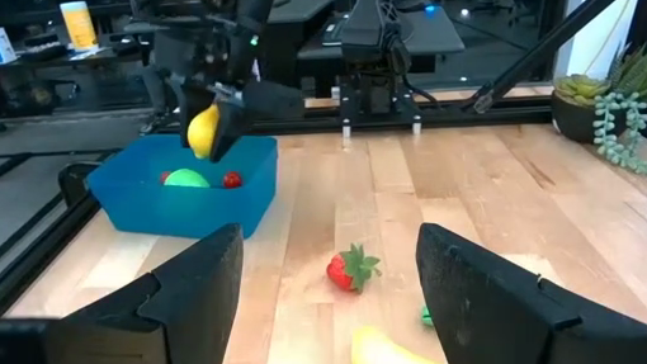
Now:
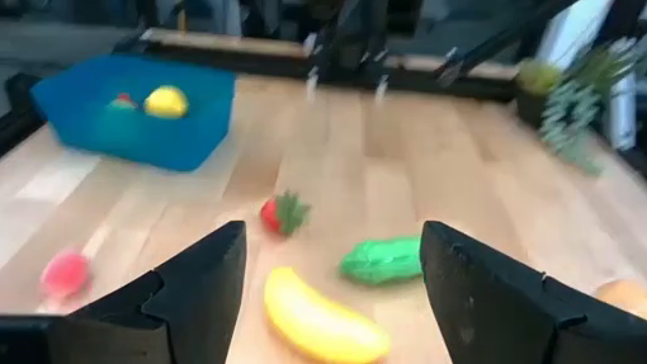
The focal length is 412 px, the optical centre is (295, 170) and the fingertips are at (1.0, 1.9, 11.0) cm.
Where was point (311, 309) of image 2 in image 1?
out of view
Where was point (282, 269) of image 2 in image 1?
[364, 329]
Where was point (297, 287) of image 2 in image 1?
[385, 346]
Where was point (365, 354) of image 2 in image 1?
out of view
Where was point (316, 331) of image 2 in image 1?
out of view
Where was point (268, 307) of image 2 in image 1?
out of view
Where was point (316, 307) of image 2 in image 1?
out of view
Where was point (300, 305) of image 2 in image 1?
out of view
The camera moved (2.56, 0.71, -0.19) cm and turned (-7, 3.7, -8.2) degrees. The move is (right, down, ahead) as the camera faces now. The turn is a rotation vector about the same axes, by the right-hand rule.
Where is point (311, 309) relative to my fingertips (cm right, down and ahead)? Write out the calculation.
Match in image 1: out of view, so can't triangulate
Estimated depth ≈ 26.1 cm
Right of the camera = (x - centre x) × depth / focal length = (311 - 295) × 26.1 / 412 = 1.0 cm
Down from the camera = (y - centre y) × depth / focal length = (309 - 170) × 26.1 / 412 = 8.8 cm
From the fingertips = (right, down, depth) - fingertips = (1.0, 8.8, 26.1) - (1.0, 1.9, 11.0) = (0.0, 6.9, 15.1) cm
Would the fingertips close on that exact spot? no
